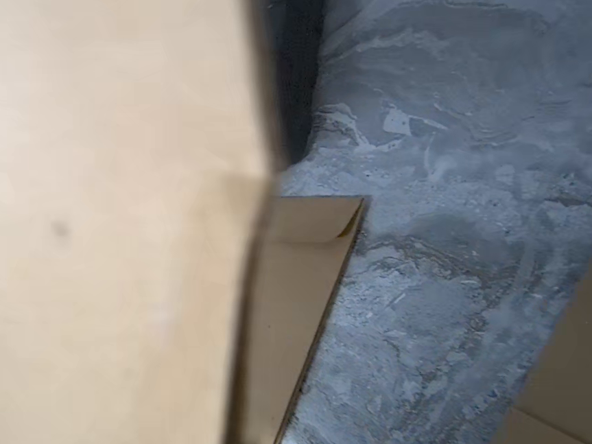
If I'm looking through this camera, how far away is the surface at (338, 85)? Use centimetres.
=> 54.9 centimetres
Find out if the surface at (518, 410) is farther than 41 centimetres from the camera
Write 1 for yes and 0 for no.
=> 0
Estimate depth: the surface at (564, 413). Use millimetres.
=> 309 millimetres
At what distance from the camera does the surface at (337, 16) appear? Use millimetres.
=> 601 millimetres
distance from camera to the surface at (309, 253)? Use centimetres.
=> 46.6 centimetres
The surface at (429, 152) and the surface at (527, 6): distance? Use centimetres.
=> 11.9 centimetres
